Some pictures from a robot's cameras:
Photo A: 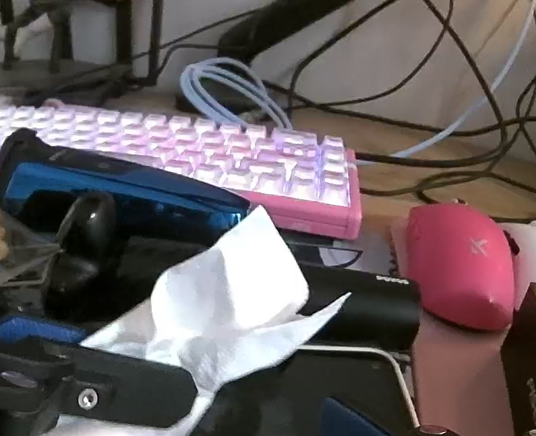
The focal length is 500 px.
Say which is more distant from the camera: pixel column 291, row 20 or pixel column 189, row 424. pixel column 291, row 20
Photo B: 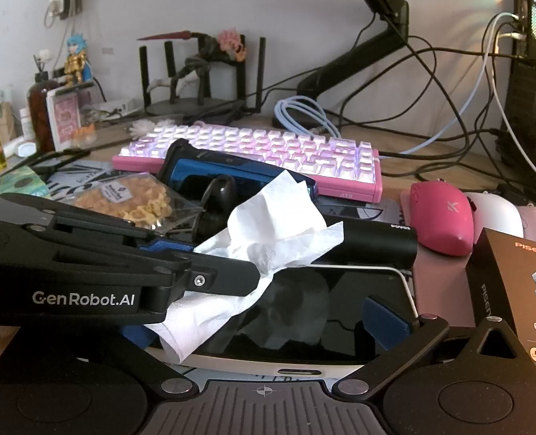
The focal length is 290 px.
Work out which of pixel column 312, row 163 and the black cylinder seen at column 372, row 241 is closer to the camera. the black cylinder seen at column 372, row 241
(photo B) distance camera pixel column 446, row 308 169mm
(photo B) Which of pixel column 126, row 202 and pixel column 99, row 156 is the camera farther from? pixel column 99, row 156
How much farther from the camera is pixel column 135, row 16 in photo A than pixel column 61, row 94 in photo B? 162mm
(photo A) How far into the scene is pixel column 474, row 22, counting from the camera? 519mm
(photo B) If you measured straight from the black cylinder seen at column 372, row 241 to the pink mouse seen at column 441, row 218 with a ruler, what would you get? 78mm
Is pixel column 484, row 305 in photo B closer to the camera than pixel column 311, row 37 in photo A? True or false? true
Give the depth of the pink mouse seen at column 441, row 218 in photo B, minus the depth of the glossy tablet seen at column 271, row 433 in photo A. 62mm
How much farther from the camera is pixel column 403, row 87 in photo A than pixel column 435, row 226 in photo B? 359mm
